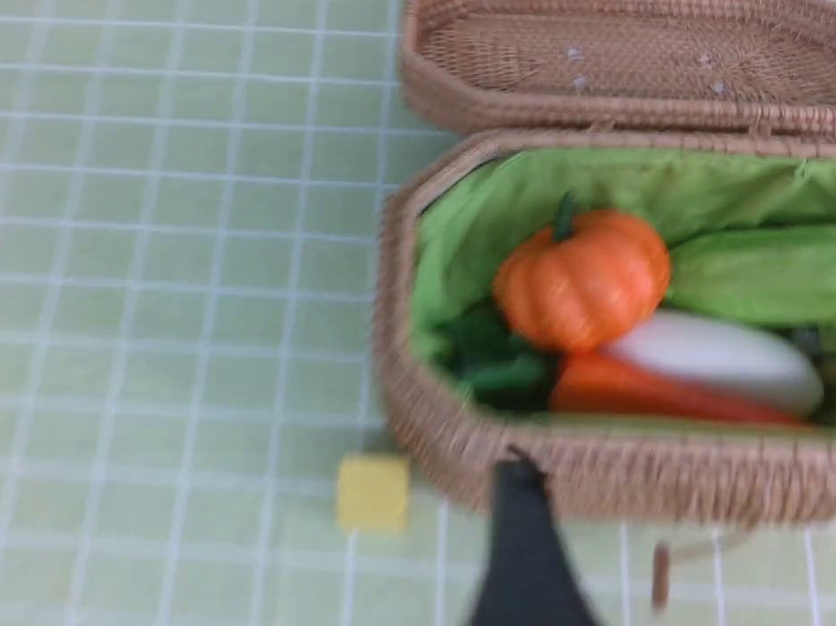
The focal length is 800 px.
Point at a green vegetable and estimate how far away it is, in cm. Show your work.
Location: (786, 277)
Edges: (783, 228), (789, 325)
Span in pixels = √((789 − 783)² + (325 − 228)²) = 97 px
True span ≈ 4.7 cm
Distance = focal length × true span / span in pixels = 800 × 4.7 / 97 = 38.8 cm
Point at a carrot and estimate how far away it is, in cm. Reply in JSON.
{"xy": [601, 385], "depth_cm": 36.8}
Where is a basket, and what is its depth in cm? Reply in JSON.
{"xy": [546, 68], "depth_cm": 45.1}
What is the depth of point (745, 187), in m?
0.373
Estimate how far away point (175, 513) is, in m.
0.438
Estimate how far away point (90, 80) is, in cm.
54.4
